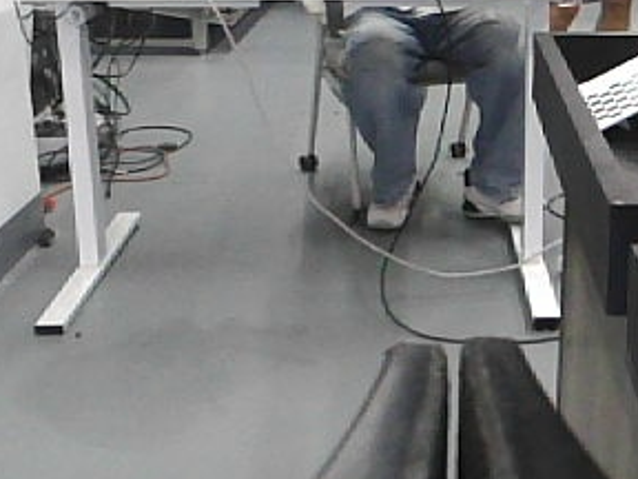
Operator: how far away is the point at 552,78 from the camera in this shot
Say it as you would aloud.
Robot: one hundred thirty-two centimetres
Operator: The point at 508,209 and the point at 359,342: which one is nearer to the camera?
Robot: the point at 359,342
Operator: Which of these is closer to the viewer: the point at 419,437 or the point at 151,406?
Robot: the point at 419,437
